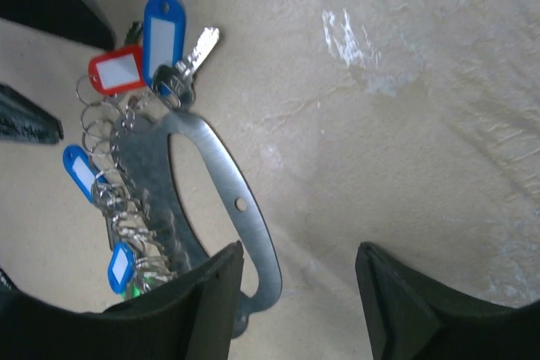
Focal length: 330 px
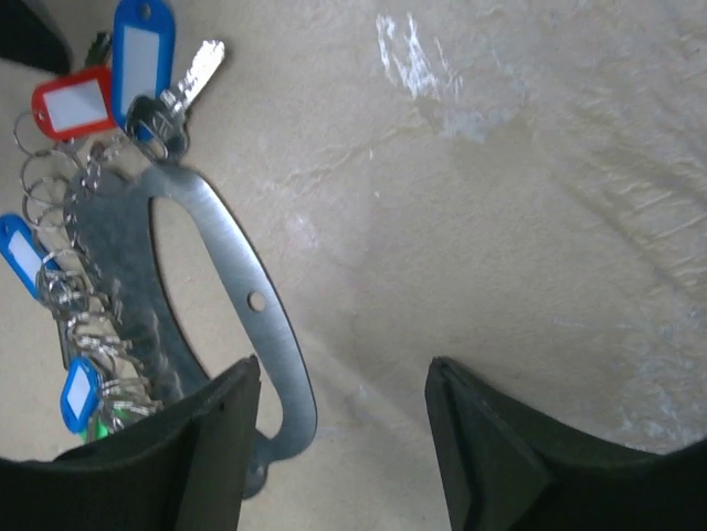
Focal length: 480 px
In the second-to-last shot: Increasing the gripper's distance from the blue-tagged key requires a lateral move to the right.
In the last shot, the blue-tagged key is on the left.
